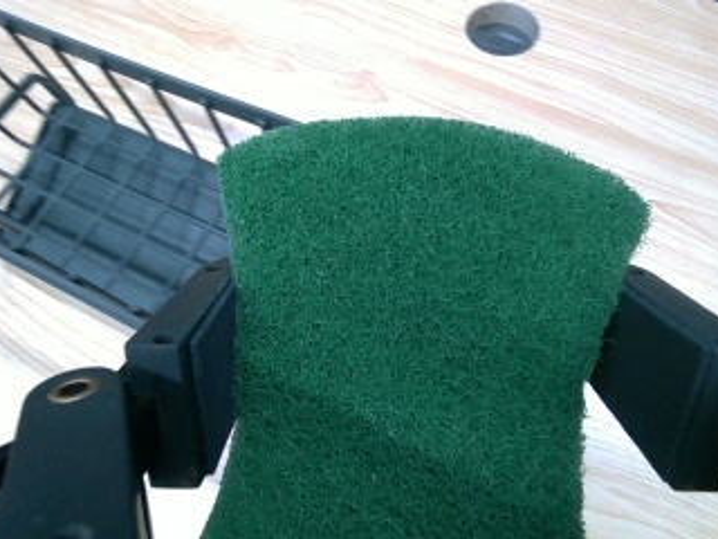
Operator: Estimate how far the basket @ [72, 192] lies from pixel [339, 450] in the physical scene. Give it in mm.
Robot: approx. 261 millimetres
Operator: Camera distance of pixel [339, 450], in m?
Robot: approx. 0.075 metres
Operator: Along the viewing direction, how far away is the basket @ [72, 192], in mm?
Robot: approx. 273 millimetres
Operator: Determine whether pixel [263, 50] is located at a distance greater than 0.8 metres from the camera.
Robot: no
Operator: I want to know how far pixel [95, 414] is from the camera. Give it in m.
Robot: approx. 0.060 metres
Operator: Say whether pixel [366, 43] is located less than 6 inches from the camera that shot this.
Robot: no
